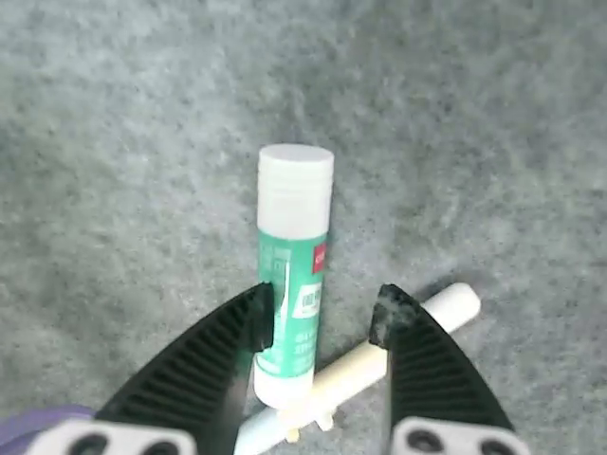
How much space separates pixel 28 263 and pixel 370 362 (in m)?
0.118

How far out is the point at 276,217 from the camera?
11.9cm

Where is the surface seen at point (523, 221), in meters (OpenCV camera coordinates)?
(0.065, -0.002, 0.132)

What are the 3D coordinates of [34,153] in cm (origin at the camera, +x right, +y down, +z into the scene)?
(-8.3, -2.2, 12.7)

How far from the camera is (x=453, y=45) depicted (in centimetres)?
11.4

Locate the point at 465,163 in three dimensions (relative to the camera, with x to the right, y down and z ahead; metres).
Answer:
(0.045, -0.019, 0.126)

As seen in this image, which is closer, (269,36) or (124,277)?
(269,36)

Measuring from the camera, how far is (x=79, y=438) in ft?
0.231

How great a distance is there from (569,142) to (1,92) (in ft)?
0.532

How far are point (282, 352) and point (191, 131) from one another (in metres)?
0.073

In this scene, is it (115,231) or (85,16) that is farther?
(115,231)

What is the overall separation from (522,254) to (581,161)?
3.2cm

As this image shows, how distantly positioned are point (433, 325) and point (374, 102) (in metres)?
0.062

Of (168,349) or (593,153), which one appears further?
(593,153)

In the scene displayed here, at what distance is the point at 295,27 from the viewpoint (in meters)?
0.113

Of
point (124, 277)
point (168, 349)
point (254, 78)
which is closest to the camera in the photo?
point (168, 349)

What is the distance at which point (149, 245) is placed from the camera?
0.453 ft

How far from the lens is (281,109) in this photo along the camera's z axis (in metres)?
0.121

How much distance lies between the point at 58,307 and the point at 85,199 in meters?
0.043

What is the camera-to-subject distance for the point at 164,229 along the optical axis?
13.6 cm

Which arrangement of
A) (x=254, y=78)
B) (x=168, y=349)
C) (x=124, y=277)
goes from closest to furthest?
(x=168, y=349) < (x=254, y=78) < (x=124, y=277)

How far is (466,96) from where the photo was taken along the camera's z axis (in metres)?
0.119

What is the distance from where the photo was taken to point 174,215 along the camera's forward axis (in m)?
0.134
